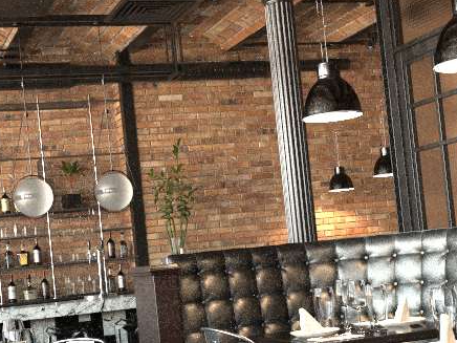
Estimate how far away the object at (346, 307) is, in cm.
448.9
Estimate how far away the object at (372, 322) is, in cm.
470.2
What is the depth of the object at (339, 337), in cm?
411.3
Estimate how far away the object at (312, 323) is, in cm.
436.3
